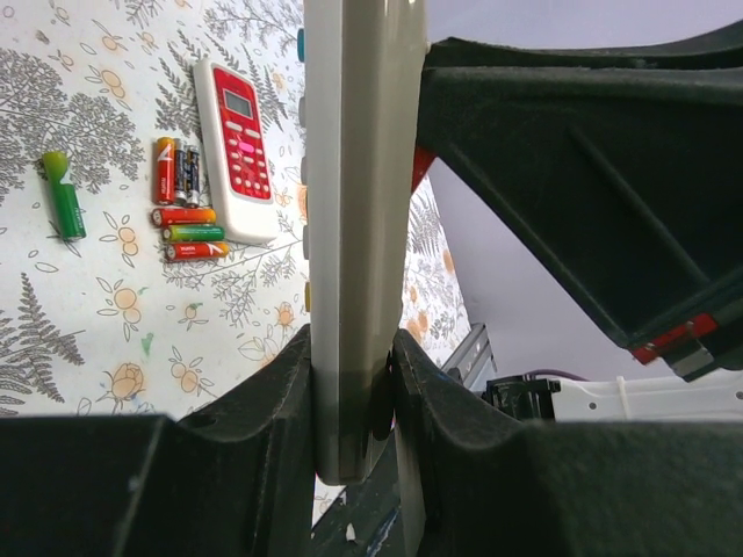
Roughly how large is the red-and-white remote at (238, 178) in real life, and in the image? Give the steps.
True span ≈ 13.1 cm
Endpoints: (220, 66), (249, 242)
Span in pixels = √((249 − 220)² + (242 − 66)²) = 178 px
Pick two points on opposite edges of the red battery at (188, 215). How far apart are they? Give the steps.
True span ≈ 4.1 cm
Endpoints: (152, 218), (215, 213)
Span in pixels = √((215 − 152)² + (218 − 213)²) = 63 px
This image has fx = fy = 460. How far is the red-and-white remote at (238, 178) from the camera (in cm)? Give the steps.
Distance = focal length × true span / span in pixels = 460 × 13.1 / 178 = 33.9 cm
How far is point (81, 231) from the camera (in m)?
0.223
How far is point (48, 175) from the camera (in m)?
0.219
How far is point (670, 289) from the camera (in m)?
0.108
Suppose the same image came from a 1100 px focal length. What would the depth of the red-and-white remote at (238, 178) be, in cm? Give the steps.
Distance = focal length × true span / span in pixels = 1100 × 13.1 / 178 = 81.0 cm
